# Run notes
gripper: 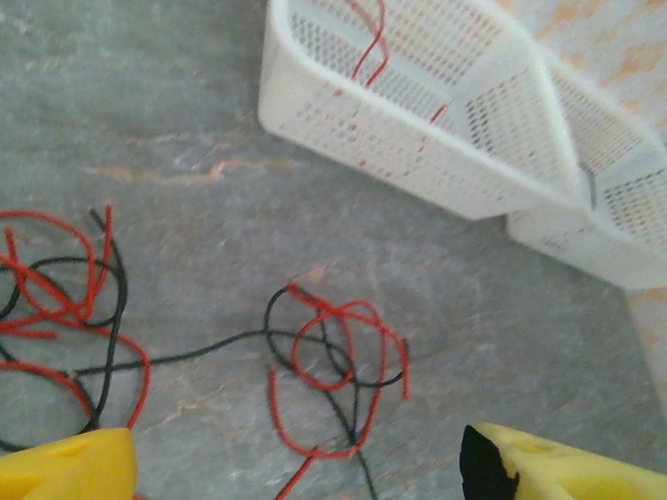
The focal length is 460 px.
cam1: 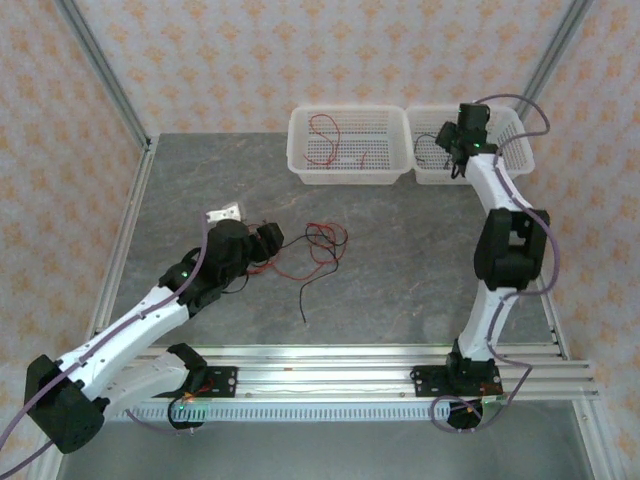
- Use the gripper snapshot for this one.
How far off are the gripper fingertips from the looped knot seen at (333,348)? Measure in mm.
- 261 mm.
